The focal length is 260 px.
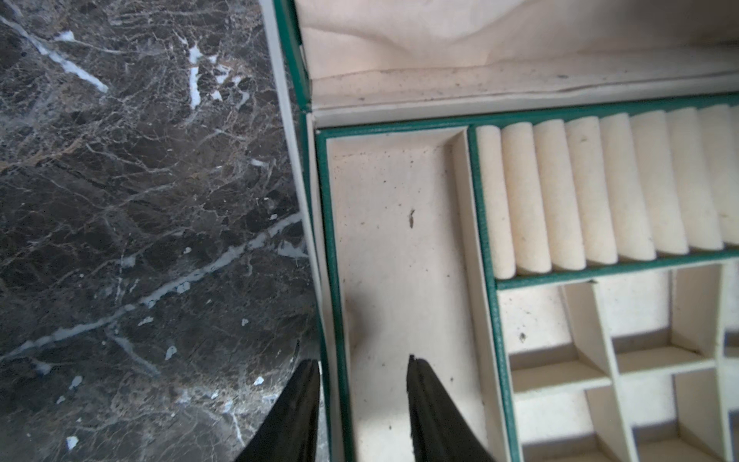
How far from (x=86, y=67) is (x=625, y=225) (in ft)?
1.005

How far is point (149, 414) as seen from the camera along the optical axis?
0.497 feet

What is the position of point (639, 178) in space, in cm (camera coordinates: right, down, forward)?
(11.9, -1.8, 11.0)

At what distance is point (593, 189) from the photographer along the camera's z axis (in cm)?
11.0

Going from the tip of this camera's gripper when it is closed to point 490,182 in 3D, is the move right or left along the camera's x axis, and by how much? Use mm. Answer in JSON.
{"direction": "right", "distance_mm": 55}

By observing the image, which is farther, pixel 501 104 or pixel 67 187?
pixel 67 187

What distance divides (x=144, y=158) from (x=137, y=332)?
9.9cm

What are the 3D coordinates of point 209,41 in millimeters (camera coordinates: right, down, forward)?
(-100, -112, 168)

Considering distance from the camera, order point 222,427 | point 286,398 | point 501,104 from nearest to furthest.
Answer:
point 286,398 → point 501,104 → point 222,427

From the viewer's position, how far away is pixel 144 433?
0.494ft

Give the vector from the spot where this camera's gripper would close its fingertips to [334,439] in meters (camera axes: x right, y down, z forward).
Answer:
(-0.013, 0.039, 0.019)

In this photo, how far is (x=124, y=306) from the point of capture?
155 millimetres

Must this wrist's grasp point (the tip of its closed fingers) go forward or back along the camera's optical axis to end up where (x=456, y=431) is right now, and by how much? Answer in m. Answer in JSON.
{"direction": "back", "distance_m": 0.034}

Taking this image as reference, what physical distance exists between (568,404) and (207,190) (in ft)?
0.728

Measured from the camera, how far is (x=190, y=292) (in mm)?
157

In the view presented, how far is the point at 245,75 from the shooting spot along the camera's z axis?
0.551ft

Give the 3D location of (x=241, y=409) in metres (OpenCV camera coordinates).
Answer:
(-0.072, 0.103, 0.154)

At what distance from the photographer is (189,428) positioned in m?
0.152

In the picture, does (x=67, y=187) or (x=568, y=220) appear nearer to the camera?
(x=568, y=220)

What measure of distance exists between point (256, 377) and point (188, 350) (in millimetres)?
44

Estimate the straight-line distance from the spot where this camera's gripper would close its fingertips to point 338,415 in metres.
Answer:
0.035

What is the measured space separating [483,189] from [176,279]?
178mm

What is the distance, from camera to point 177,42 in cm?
16.7

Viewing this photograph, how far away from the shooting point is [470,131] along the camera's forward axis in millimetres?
112

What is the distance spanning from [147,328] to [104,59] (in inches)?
6.33

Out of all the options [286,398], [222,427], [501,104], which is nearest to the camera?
[286,398]

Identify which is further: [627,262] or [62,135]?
[62,135]
